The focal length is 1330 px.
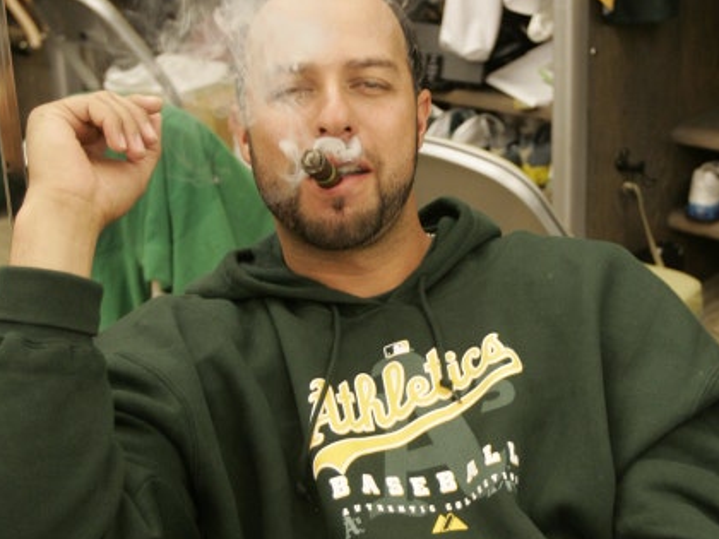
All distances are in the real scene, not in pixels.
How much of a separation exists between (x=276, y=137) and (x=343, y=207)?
0.32 ft

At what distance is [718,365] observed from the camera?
133 cm

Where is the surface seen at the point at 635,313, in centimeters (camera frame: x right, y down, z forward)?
(29, 5, 137)

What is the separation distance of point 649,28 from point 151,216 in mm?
1553

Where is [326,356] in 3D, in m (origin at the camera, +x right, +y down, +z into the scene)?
(-0.03, 0.09, 1.35)

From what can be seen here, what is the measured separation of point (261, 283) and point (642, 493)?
17.3 inches

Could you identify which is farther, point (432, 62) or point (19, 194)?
point (432, 62)

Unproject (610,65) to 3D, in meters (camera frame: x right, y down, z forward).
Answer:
(0.59, -0.48, 3.09)

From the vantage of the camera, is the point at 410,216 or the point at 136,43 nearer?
the point at 410,216

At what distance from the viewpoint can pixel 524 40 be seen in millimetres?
3412

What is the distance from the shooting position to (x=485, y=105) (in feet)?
11.2

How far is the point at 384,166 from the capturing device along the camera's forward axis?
1.33 metres

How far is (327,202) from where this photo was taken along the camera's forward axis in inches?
52.2

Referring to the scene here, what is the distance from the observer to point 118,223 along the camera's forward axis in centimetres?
219

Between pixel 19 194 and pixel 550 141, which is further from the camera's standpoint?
pixel 550 141

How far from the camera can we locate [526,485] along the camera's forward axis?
1.32 meters

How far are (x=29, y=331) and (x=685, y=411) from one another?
2.07 ft

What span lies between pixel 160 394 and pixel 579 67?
197cm

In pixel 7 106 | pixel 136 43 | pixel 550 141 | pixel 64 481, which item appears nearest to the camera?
pixel 64 481

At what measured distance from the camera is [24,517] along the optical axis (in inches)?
41.6

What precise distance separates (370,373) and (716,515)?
0.36 meters

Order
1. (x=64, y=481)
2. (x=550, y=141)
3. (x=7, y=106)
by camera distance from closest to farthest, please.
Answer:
(x=64, y=481), (x=7, y=106), (x=550, y=141)

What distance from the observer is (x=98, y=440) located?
1083 millimetres
